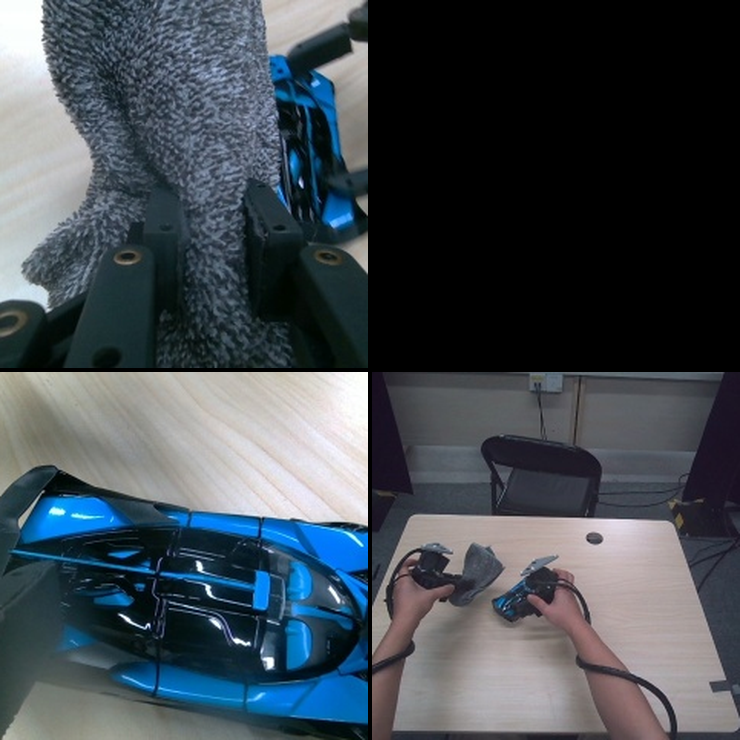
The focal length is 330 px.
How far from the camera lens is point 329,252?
68mm

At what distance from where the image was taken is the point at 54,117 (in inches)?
8.08

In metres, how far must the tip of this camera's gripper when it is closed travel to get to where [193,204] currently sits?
0.037

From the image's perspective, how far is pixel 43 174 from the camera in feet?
0.618

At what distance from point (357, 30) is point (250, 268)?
19.4 centimetres

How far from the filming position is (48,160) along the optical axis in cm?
19.2

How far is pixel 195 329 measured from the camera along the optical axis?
0.074m

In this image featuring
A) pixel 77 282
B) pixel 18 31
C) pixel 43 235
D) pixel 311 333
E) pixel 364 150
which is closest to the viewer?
pixel 311 333

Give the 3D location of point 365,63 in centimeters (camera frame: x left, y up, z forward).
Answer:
(-16.1, 10.7, 29.6)

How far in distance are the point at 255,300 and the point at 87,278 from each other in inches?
1.65

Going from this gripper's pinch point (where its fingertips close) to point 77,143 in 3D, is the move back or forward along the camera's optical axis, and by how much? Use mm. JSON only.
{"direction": "forward", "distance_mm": 88}

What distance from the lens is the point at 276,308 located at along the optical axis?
0.240 feet

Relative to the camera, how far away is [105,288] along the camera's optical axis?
5.8cm

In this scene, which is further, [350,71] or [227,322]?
[350,71]

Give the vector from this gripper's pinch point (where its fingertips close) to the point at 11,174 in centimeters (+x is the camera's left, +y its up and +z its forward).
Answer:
(10.4, 1.3, 7.0)

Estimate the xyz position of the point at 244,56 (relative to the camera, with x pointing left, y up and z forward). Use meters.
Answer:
(-0.015, 0.032, 0.084)

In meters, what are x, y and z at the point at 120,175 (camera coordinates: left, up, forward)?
(0.017, 0.002, 0.087)

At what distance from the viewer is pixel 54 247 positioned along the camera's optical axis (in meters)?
0.089

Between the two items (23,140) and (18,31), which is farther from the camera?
(18,31)

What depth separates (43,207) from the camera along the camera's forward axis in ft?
0.591

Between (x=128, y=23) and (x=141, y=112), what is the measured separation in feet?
0.071

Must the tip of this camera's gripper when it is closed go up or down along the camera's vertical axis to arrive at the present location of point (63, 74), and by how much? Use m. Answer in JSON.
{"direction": "up", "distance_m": 0.035}

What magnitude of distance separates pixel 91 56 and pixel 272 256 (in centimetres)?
6.3

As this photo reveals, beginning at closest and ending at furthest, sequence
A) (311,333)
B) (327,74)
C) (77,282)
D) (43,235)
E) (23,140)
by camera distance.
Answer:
(311,333)
(77,282)
(43,235)
(23,140)
(327,74)

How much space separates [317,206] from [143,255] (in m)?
0.146

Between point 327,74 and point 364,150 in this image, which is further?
point 327,74

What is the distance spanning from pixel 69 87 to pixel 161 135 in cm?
2.7
